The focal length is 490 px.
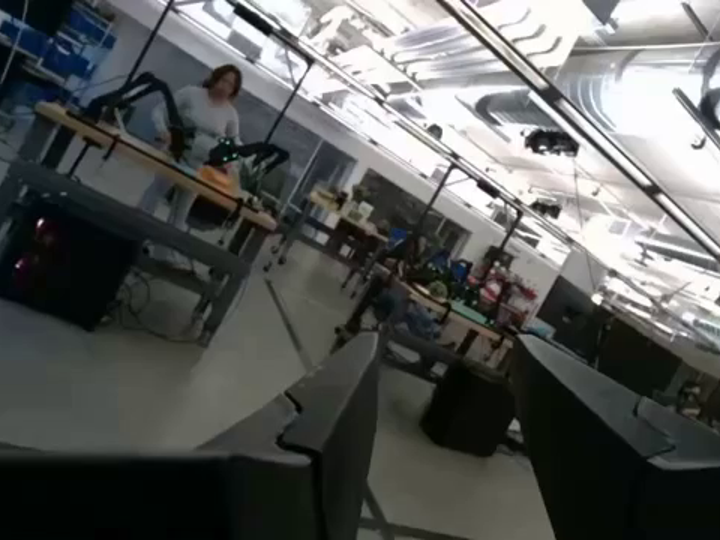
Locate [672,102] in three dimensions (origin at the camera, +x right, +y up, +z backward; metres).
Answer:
(1.630, 0.875, -2.369)

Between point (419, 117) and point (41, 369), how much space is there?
3699 mm

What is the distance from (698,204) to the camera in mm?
3481

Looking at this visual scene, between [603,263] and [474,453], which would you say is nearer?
[474,453]

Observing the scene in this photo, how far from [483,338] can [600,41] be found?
2.04 meters

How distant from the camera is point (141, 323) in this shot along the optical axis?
8.504ft

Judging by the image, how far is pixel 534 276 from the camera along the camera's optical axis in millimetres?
4370

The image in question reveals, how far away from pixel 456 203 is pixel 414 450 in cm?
254.2

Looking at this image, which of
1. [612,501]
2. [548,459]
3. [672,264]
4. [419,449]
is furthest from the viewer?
[672,264]

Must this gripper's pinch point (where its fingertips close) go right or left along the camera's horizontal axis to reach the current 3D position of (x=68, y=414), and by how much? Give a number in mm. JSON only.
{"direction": "left", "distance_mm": 978}

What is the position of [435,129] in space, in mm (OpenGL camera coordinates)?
(732, 1339, -4604)

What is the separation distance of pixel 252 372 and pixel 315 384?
8.862 feet

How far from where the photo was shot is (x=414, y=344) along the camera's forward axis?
3.20 m

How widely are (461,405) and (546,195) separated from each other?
246.9cm

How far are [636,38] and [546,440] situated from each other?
332.7 cm

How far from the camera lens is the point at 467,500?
2352 mm

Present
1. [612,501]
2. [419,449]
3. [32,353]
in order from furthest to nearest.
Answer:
[419,449] > [32,353] > [612,501]

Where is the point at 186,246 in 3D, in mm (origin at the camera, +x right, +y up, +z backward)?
(-856, 115, -2526)

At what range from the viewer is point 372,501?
1.99m

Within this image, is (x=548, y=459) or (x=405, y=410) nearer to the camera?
(x=548, y=459)

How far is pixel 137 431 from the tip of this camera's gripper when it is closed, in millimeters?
1926

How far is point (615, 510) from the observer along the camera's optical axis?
0.06 m

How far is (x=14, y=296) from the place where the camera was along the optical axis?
7.354ft

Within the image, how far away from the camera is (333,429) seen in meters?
0.07

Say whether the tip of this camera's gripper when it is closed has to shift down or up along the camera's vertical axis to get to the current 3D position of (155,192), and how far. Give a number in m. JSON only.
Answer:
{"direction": "up", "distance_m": 0.450}

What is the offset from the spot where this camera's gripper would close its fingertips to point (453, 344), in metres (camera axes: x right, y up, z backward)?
(0.623, -0.488, -3.162)

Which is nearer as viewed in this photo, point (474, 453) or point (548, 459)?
point (548, 459)
